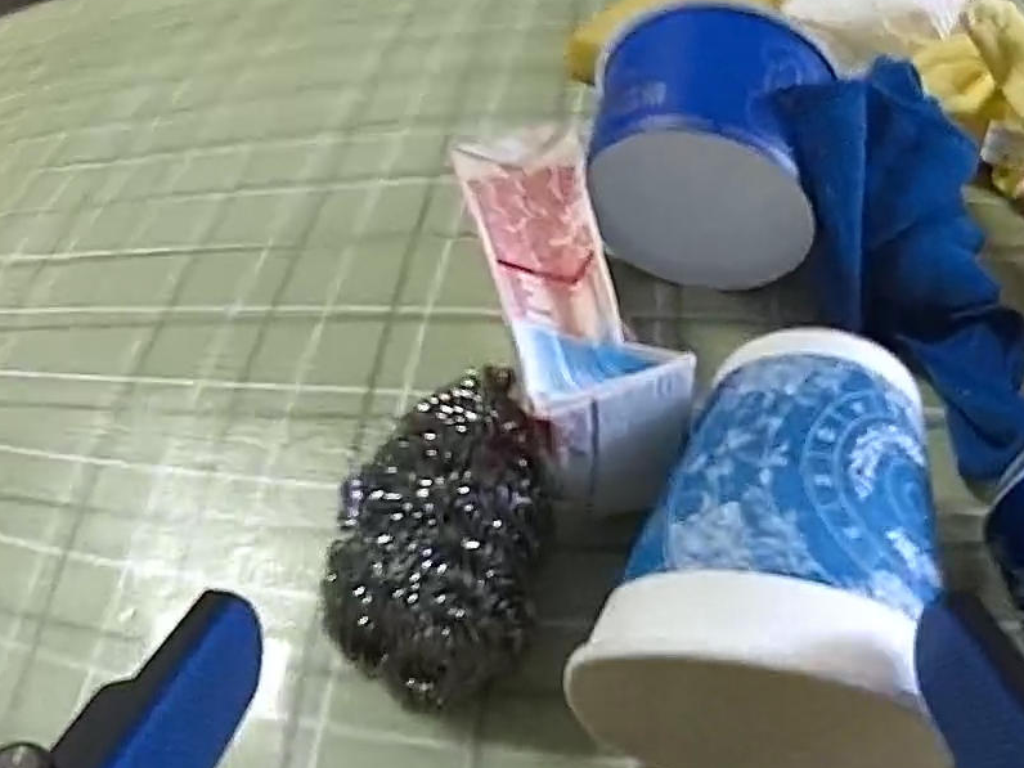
> Quick check: width of the steel wool scourer, in millimetres? Digits only.
43
> How far away does the steel wool scourer sit from the point where this was shot, in millimetres? Digits only.
146
> I'd like to know the distance between the steel wool scourer @ (445,560) and the toppled blue-patterned paper cup @ (777,564). I need it in millimetres. Digits only.
63
